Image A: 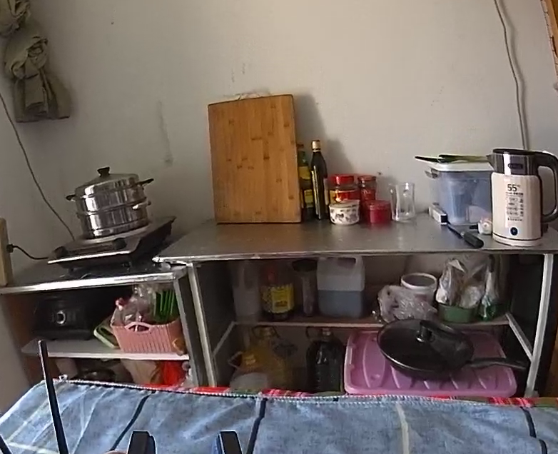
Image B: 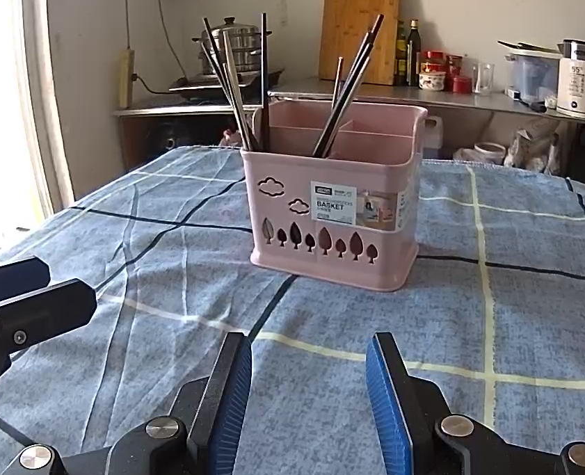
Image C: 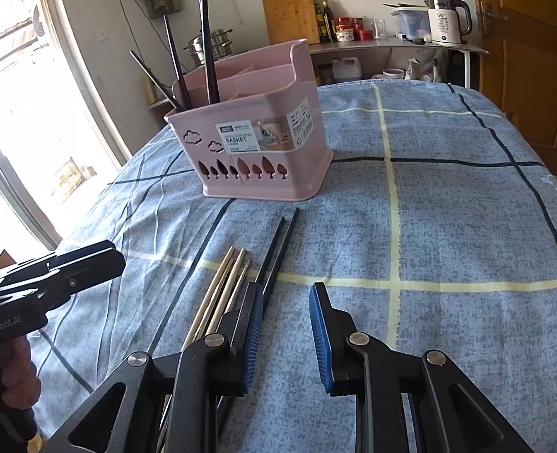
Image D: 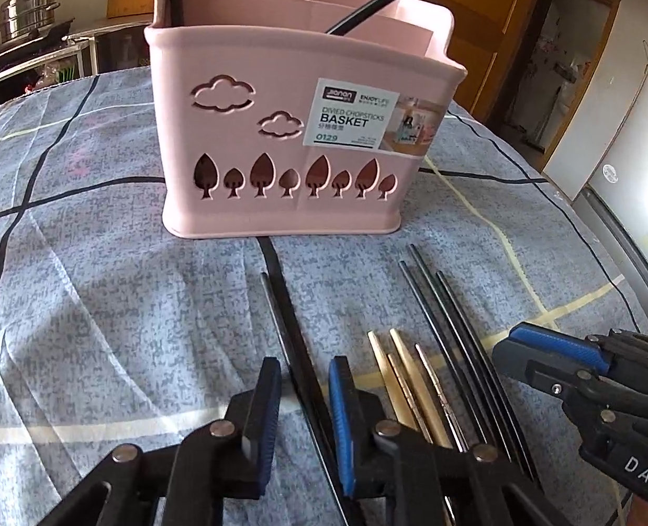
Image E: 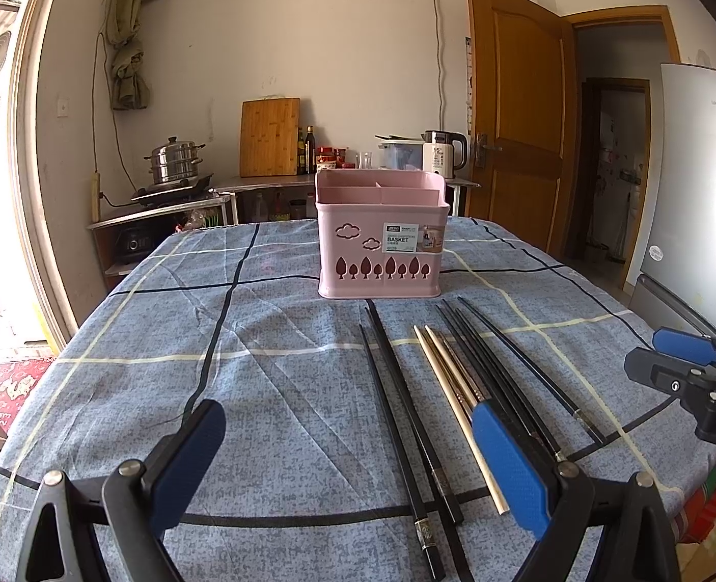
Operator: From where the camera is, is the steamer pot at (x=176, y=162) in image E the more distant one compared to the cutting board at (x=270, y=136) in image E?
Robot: No
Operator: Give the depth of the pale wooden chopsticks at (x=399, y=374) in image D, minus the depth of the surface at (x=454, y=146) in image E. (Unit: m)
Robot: -1.17 m
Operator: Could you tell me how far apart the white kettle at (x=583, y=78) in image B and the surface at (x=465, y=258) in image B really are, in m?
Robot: 1.04 m
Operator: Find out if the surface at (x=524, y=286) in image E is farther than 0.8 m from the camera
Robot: No
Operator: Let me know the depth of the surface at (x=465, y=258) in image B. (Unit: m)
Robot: 0.39 m
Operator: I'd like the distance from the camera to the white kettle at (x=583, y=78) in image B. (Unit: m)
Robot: 0.99 m
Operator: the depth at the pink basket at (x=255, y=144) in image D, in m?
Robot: 0.14 m
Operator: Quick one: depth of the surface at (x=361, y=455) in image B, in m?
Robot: 0.21 m
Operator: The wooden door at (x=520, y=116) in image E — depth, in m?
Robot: 1.32 m
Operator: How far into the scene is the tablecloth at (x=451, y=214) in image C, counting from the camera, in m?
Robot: 0.18 m
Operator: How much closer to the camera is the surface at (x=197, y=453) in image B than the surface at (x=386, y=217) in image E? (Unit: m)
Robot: 0.25 m
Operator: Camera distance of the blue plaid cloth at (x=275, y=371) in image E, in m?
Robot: 0.24 m
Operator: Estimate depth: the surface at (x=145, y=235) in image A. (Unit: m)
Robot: 1.30 m
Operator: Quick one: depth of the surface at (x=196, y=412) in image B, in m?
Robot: 0.08 m
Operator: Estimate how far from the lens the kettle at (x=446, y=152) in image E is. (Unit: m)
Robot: 1.27 m
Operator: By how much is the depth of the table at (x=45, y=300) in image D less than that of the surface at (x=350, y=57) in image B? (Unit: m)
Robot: 1.46 m
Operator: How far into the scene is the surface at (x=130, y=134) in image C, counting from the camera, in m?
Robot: 1.22 m
